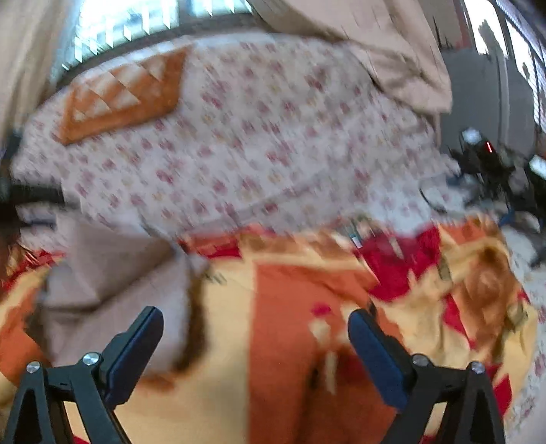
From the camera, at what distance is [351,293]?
280mm

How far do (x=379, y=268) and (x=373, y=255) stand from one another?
0.084 feet

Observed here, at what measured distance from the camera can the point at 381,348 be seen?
0.076 m

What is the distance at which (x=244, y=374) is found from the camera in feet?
0.622

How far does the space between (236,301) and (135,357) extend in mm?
228

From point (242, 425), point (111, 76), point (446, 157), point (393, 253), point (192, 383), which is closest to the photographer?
point (242, 425)

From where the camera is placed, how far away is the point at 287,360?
0.195 m

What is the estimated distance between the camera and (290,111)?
52.7cm

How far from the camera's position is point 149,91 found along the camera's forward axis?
0.461 metres

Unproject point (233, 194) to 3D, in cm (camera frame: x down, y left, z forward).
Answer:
(-5.8, 8.3, 48.8)

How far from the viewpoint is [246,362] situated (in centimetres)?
20.2

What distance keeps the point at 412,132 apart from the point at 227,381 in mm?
702

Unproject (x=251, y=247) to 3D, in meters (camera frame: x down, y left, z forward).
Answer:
(0.046, 0.039, 0.420)

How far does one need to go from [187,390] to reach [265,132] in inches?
20.57

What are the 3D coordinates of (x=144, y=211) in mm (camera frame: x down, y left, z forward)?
(-27, 284, 466)

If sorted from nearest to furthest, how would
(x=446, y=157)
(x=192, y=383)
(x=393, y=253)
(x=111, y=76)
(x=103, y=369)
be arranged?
1. (x=103, y=369)
2. (x=192, y=383)
3. (x=393, y=253)
4. (x=111, y=76)
5. (x=446, y=157)

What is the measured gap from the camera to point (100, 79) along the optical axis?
1.443 feet

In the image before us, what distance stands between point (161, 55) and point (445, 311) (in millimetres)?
771

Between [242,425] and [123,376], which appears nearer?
[123,376]

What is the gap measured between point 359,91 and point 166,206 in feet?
1.854

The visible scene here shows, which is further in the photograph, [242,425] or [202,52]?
[202,52]

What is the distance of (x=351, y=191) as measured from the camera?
510 mm

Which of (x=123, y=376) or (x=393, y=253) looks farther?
(x=393, y=253)
